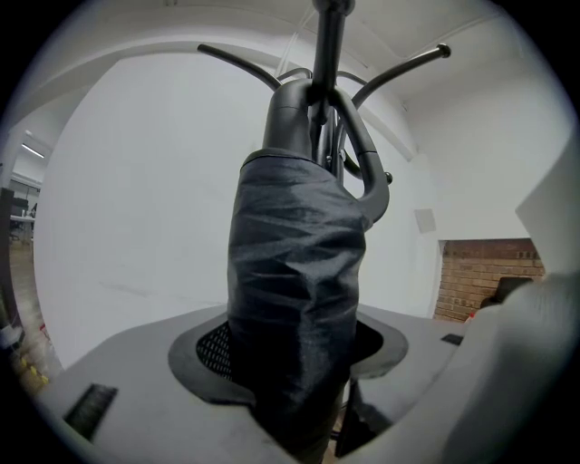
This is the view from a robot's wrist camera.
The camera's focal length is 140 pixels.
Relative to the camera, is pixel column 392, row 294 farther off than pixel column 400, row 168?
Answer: No
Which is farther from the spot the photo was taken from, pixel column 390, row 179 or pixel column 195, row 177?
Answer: Pixel column 195, row 177
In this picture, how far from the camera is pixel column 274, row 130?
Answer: About 8.1cm
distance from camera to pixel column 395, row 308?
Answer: About 73.2cm
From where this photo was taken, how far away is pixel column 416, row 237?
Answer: About 90.9cm
